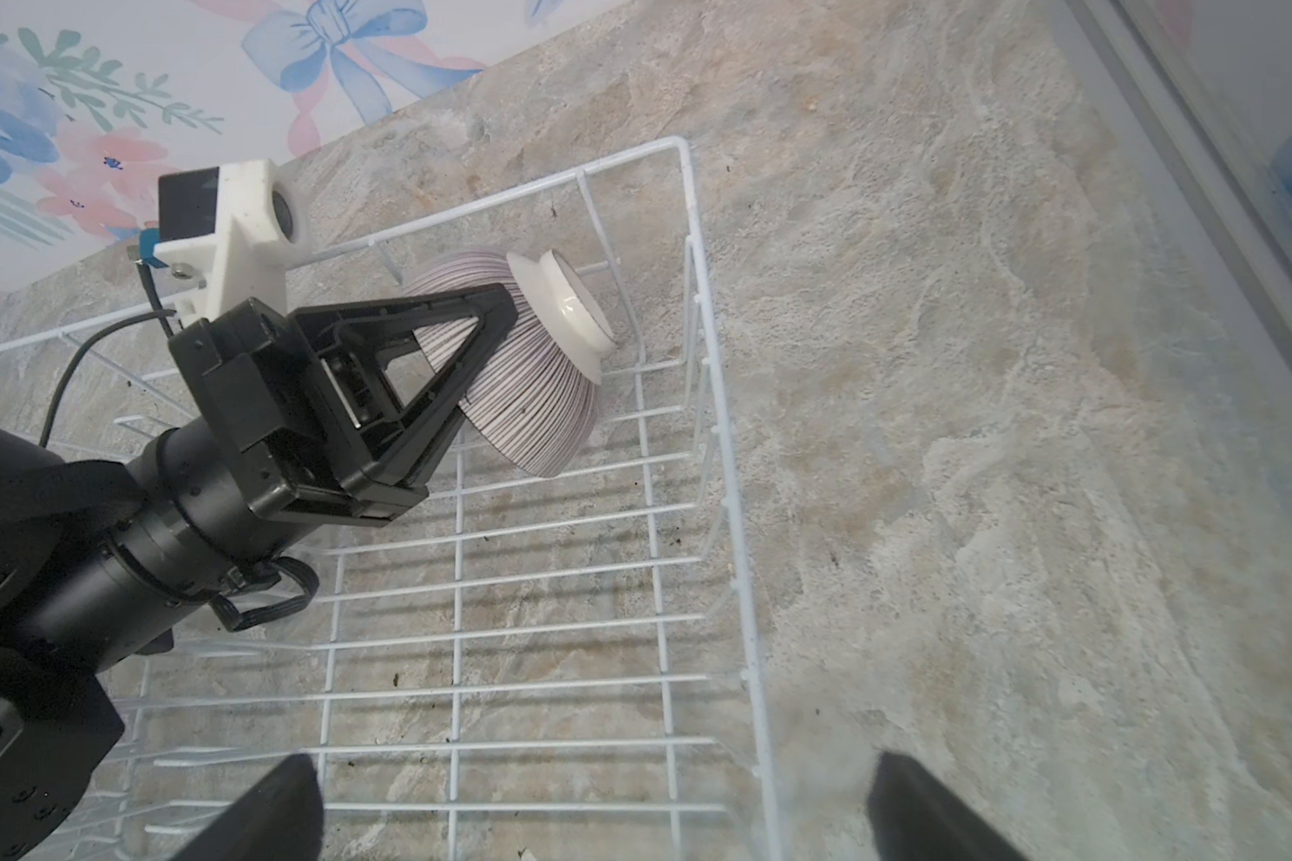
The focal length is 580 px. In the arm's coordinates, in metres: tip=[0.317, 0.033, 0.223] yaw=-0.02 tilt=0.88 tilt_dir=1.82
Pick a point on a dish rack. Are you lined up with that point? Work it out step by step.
Dish rack: pixel (511, 683)
Where the gripper would land if it went straight down: (723, 723)
Offset right in the picture ≈ -0.112 m
Offset up in the picture ≈ 0.019 m
Picture right, in the arm's axes = (cos(yaw), sin(yaw)) = (cos(-0.02), sin(-0.02)) = (1.000, -0.020)
Picture up, in the arm's axes = (-sin(yaw), cos(yaw)) = (0.020, 1.000)
Move = offset right · picture right + offset up · picture up = -0.112 · (1.000, -0.020) + 0.019 · (0.020, 1.000) = (-0.112, 0.021) m
Goal = tip + move = (0.317, 0.033) + (-0.112, 0.021) = (0.205, 0.054) m
Distance to move = √((-0.112)² + 0.021²) = 0.114 m
Lined up (within 0.02 m)? 0.114 ≥ 0.02, so no
